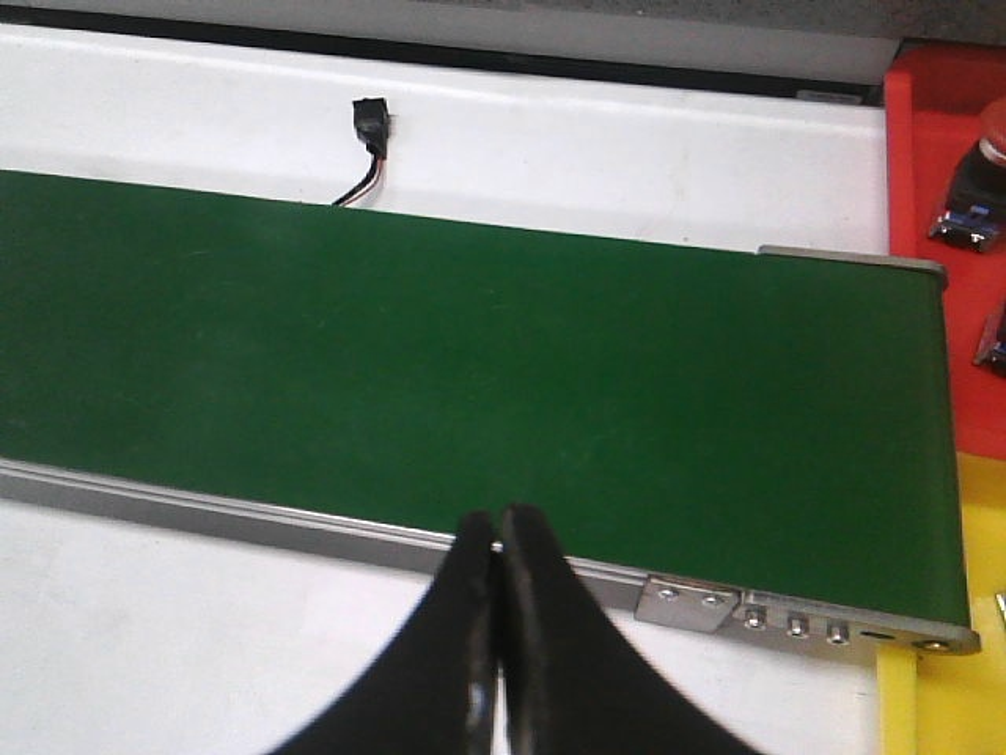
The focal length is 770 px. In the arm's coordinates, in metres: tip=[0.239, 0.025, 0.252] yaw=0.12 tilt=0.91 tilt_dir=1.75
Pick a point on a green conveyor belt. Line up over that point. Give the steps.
Green conveyor belt: at (714, 416)
Spot straight below the gripper: (559, 721)
Error right in the picture: about 0.067 m
Error up in the picture: about 0.108 m
Picture right, in the arm's axes = (cos(yaw), sin(yaw)) = (cos(0.12), sin(0.12)) = (0.993, 0.120)
Picture up, in the arm's axes = (-sin(yaw), cos(yaw)) = (-0.120, 0.993)
Move = error right * picture right + error up * picture up = 0.067 * (0.993, 0.120) + 0.108 * (-0.120, 0.993) = (0.054, 0.115) m
Goal = tip + move = (0.239, 0.025) + (0.054, 0.115) = (0.293, 0.140) m
Length of the move = sqrt(0.054^2 + 0.115^2) = 0.127 m
Lined up before moving (within 0.02 m)? 0.127 >= 0.02, so no
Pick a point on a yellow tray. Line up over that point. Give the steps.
Yellow tray: at (940, 703)
Spot straight below the gripper: (559, 721)
Error right in the picture: about 0.152 m
Error up in the picture: about 0.011 m
Picture right, in the arm's axes = (cos(yaw), sin(yaw)) = (cos(0.12), sin(0.12)) = (0.993, 0.120)
Picture up, in the arm's axes = (-sin(yaw), cos(yaw)) = (-0.120, 0.993)
Move = error right * picture right + error up * picture up = 0.152 * (0.993, 0.120) + 0.011 * (-0.120, 0.993) = (0.150, 0.029) m
Goal = tip + move = (0.239, 0.025) + (0.150, 0.029) = (0.389, 0.054) m
Length of the move = sqrt(0.150^2 + 0.029^2) = 0.153 m
Lined up before moving (within 0.02 m)? 0.153 >= 0.02, so no
